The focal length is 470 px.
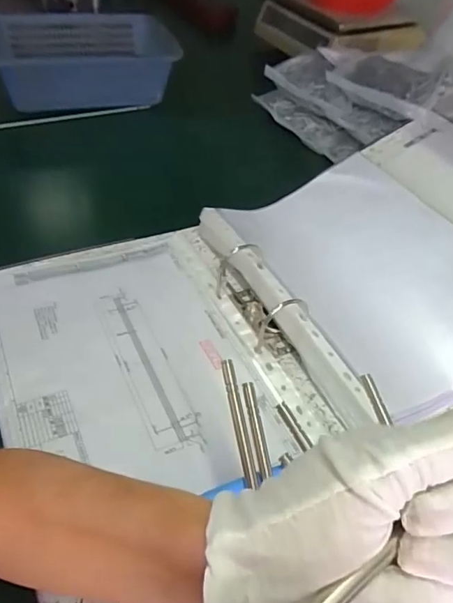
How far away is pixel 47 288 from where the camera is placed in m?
0.457

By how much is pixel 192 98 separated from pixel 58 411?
61.5 centimetres

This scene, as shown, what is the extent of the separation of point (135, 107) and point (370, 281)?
1.526ft

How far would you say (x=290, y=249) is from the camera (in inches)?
22.61

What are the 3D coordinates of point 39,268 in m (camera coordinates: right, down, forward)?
(-0.192, -0.034, 0.475)

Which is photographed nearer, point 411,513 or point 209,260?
point 411,513

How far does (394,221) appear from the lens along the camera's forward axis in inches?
21.53

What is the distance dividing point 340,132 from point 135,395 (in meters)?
0.525

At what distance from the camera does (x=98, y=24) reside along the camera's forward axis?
0.753 meters

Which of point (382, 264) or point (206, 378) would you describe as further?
point (382, 264)

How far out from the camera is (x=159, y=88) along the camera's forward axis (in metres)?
0.730

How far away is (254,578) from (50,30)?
82.7 centimetres

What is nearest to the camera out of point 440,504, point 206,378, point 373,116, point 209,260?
point 440,504

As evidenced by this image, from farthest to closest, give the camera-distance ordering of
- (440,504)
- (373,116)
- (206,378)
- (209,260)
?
1. (373,116)
2. (209,260)
3. (206,378)
4. (440,504)

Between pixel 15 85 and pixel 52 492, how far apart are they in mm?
647

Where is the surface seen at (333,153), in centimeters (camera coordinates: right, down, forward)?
(16.1, -22.5, 71.7)

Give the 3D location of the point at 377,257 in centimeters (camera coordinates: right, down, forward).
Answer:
(17.0, -5.0, 54.2)

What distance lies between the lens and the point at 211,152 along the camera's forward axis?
753 millimetres

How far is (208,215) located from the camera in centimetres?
53.5

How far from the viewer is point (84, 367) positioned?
0.409m

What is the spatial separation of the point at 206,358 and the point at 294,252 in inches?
7.95

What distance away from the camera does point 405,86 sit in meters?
0.635

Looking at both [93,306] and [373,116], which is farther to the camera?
[373,116]
